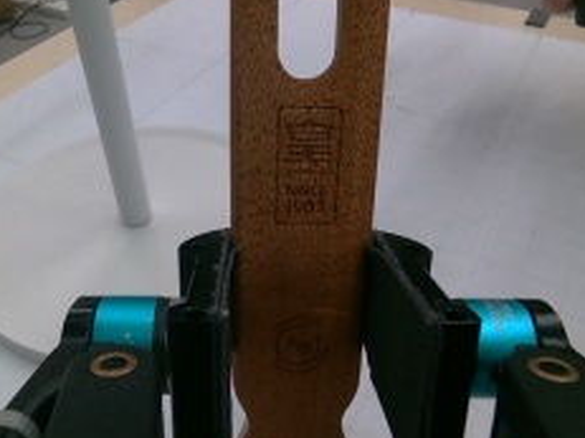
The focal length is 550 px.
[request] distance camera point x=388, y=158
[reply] 41.1 cm
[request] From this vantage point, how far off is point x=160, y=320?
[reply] 8.0 cm
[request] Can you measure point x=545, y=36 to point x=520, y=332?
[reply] 57.8 cm
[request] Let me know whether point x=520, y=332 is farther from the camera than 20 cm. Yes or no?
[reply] No
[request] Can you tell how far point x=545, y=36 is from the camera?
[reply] 58.0 cm
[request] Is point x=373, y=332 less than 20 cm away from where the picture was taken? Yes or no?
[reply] Yes
